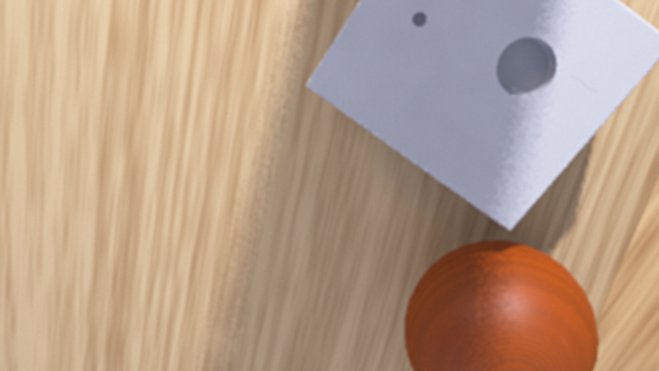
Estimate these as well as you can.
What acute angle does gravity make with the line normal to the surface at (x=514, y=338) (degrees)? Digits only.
24
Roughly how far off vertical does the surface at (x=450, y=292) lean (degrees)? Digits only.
27
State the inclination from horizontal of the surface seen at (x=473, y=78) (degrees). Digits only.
0
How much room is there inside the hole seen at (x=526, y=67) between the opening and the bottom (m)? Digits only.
0.010
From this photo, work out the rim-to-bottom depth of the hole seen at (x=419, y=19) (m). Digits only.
0.003
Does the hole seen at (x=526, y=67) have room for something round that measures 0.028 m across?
no
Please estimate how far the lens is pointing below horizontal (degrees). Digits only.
74
